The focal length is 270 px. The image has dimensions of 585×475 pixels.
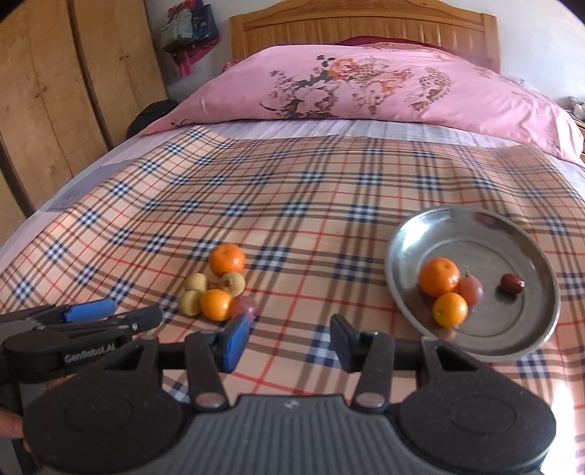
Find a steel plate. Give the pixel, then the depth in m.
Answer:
(512, 329), 0.199 m

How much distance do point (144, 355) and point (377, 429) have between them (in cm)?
6.8

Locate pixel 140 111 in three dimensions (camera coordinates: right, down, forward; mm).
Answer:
(-1246, -1196, 1776)

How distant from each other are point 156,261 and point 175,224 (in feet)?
0.273

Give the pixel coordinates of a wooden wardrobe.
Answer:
[54, 91]

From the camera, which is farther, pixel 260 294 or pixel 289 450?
pixel 260 294

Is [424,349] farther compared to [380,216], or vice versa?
[380,216]

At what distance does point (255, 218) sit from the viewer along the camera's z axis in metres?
0.397

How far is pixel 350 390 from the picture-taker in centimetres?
19.5

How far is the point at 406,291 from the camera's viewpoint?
10.00 inches

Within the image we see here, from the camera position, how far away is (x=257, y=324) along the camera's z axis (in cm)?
26.2

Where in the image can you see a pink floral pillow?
[365, 84]

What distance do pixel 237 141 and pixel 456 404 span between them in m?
0.767

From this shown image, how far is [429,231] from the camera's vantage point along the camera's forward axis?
0.300 m

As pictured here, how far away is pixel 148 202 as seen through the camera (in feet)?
1.634

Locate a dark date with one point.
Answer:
(512, 283)

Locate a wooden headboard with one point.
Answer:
(365, 25)

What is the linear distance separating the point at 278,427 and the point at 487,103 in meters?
0.958

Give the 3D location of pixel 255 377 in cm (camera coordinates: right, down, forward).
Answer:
(-3.1, 10.3, 21.5)

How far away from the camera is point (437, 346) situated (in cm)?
7.6

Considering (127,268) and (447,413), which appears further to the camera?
(127,268)

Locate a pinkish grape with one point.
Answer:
(245, 307)

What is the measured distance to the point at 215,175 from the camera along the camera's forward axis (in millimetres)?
551
